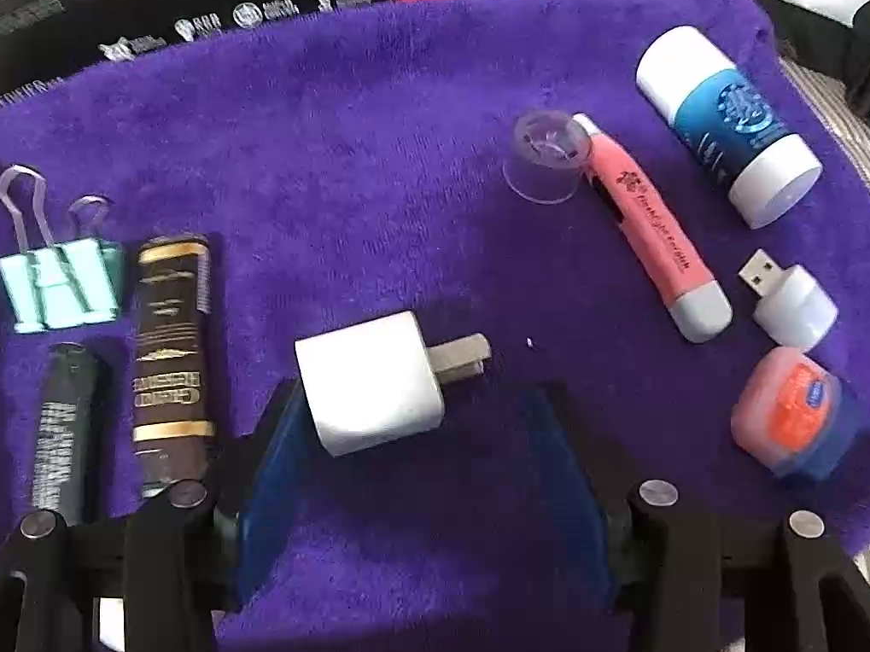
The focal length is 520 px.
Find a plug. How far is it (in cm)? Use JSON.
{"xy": [369, 394], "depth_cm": 10.7}
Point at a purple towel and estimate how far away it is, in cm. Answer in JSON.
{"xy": [346, 145], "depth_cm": 17.9}
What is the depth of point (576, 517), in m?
0.082
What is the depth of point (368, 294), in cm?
15.2
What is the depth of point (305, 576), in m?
0.112
